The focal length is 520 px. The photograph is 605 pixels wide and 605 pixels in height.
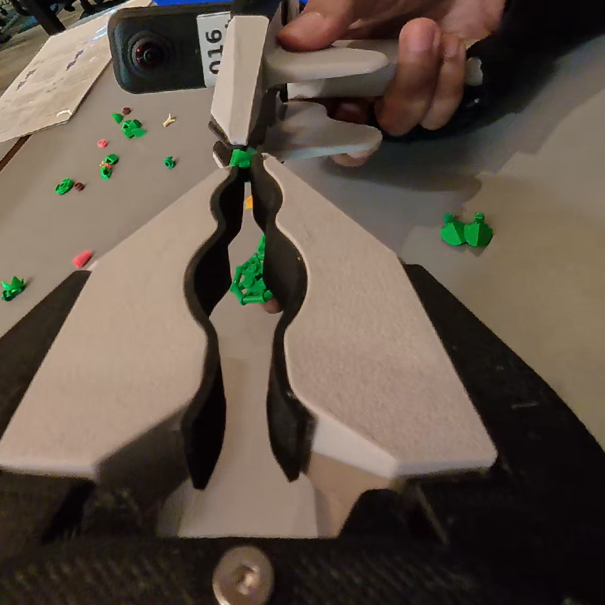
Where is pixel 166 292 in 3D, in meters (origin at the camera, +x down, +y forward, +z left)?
(-0.003, 0.090, 0.024)

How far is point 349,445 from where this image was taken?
7.1 centimetres

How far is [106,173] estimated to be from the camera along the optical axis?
15.23 inches

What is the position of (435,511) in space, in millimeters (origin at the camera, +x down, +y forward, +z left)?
(23, 66, -15)

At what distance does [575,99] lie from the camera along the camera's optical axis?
0.815 ft

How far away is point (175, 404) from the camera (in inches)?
2.87

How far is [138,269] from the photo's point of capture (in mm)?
94

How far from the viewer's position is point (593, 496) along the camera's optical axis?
0.226 ft

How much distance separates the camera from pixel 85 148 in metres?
0.44

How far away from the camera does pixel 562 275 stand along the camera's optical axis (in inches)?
8.06

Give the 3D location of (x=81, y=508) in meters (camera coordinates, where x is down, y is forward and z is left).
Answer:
(0.023, 0.063, 0.026)

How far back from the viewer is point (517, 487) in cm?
6.9
